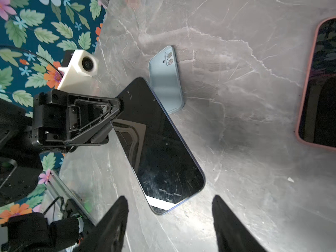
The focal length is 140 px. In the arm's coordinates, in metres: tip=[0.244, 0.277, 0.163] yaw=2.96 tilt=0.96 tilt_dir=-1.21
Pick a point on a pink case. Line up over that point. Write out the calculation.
Pink case: pixel (332, 87)
Where the gripper would land: (200, 192)
Offset right in the image ~ 0.132 m
Offset up in the image ~ 0.104 m
Image right, in the arm's axes = (cos(yaw), sin(yaw)) = (cos(2.96), sin(2.96)) = (-0.984, 0.181)
Image up, in the arm's axes = (-sin(yaw), cos(yaw)) = (-0.181, -0.984)
Move = offset right * image right + offset up * image up = 0.132 * (-0.984, 0.181) + 0.104 * (-0.181, -0.984) = (-0.149, -0.078) m
Goal = tip + move = (0.244, 0.277) + (-0.149, -0.078) = (0.095, 0.199) m
Distance to move = sqrt((-0.149)**2 + (-0.078)**2) = 0.168 m
Already lined up (within 0.02 m)? 0.168 >= 0.02, so no
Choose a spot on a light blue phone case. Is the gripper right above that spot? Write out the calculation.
Light blue phone case: pixel (165, 80)
Where the gripper would land: (200, 192)
Offset right in the image ~ -0.104 m
Offset up in the image ~ 0.202 m
Image right, in the arm's axes = (cos(yaw), sin(yaw)) = (cos(2.96), sin(2.96)) = (-0.984, 0.181)
Image up, in the arm's axes = (-sin(yaw), cos(yaw)) = (-0.181, -0.984)
Move = offset right * image right + offset up * image up = -0.104 * (-0.984, 0.181) + 0.202 * (-0.181, -0.984) = (0.066, -0.218) m
Goal = tip + move = (0.244, 0.277) + (0.066, -0.218) = (0.310, 0.059) m
Distance to move = sqrt(0.066**2 + (-0.218)**2) = 0.228 m
Lined up (within 0.02 m)? 0.228 >= 0.02, so no
